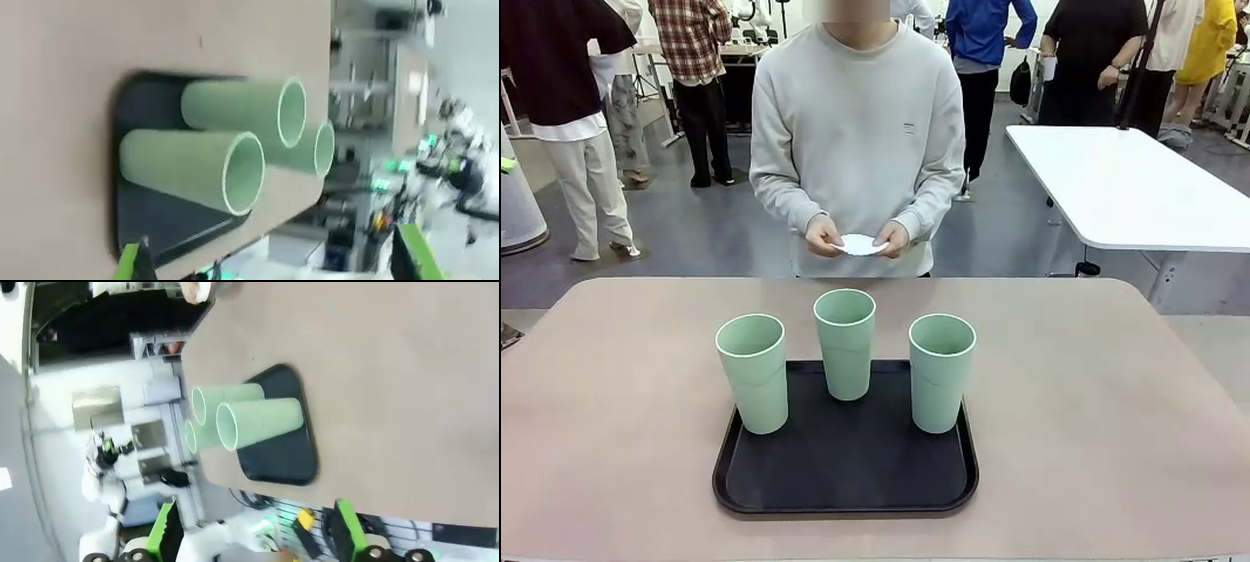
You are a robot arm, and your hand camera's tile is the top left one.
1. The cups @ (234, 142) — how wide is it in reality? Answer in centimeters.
About 7.6 centimeters
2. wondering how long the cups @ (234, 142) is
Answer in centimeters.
About 17.1 centimeters
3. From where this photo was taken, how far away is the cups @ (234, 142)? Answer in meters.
About 0.447 meters
